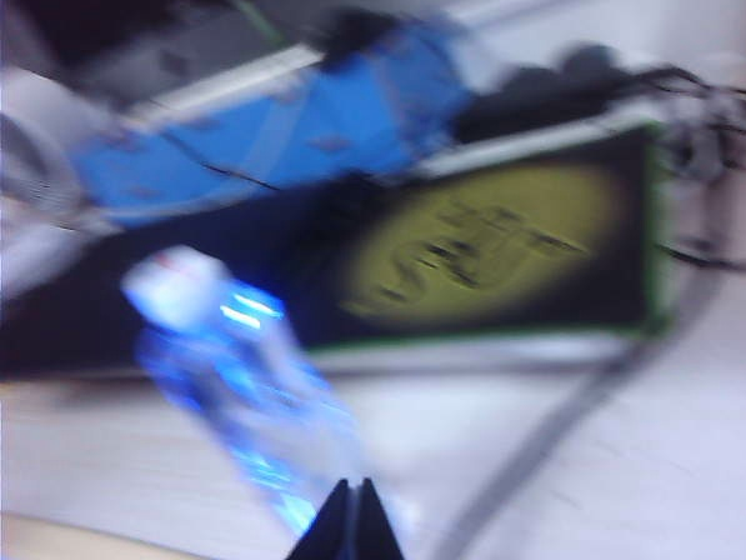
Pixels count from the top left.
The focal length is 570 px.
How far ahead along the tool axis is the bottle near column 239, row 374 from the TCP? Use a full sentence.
The along-axis distance from the fingertips to the bottle near column 239, row 374 works out to 111 mm.

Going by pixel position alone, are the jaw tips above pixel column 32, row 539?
Yes.

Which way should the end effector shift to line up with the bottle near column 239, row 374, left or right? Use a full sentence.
Aligning the TCP with the bottle near column 239, row 374 requires a shift to the left.

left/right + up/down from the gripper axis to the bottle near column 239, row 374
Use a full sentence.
In the tool frame, pointing the fingers straight at the bottle near column 239, row 374 calls for a shift of 62 mm to the left and 81 mm down.

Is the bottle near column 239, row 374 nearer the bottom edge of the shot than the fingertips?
No.

